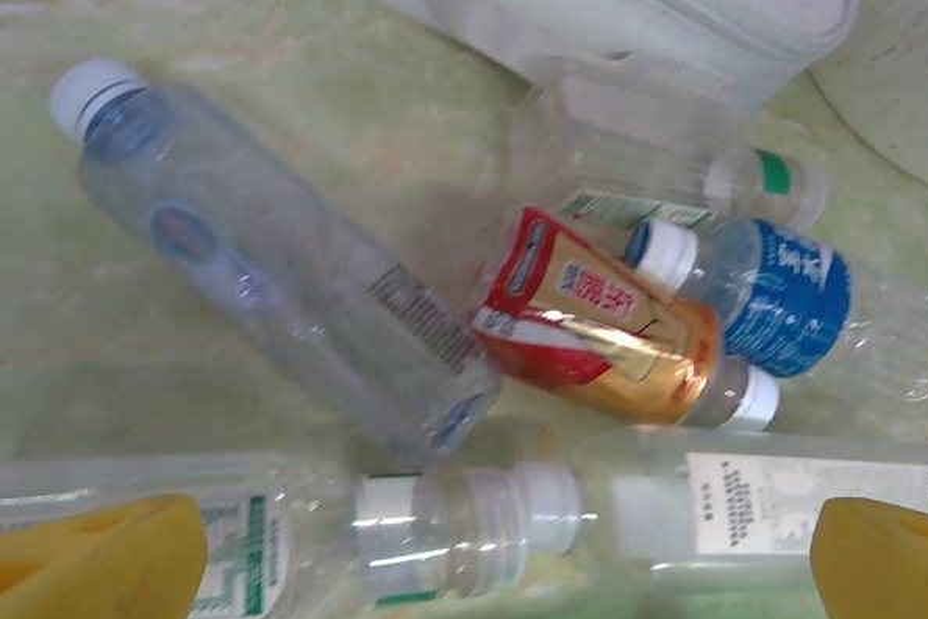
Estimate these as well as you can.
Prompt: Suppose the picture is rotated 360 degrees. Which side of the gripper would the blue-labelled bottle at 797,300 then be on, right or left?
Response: right

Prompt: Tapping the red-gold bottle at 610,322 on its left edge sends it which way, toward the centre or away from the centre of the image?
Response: away from the centre

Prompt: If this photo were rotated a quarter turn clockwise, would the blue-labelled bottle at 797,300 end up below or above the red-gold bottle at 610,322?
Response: below

